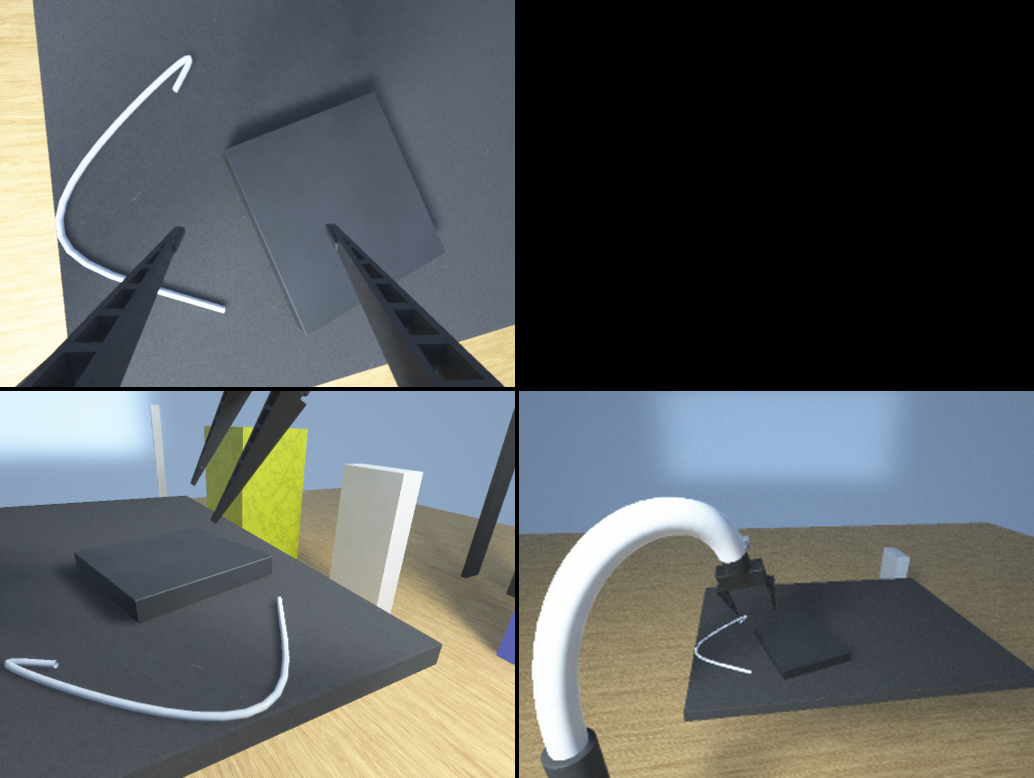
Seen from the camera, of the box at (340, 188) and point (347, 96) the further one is point (347, 96).
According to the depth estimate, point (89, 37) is eleven inches from the camera.
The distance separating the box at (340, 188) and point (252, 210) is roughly four inches.
